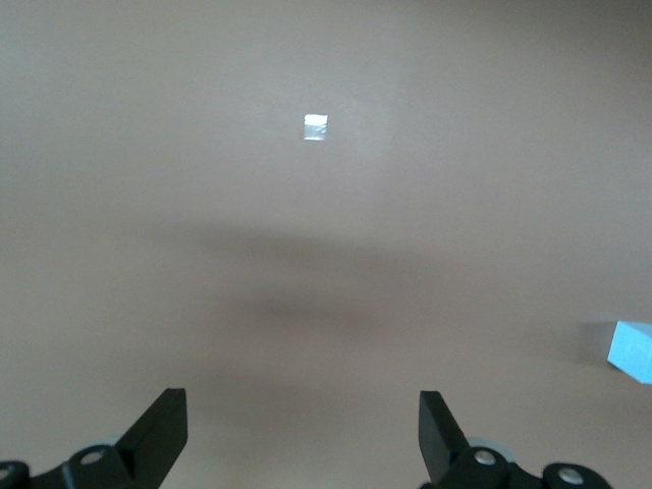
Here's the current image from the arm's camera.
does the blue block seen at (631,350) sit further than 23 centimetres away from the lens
yes
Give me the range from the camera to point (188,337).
53.9 centimetres
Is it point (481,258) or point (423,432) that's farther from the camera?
point (481,258)
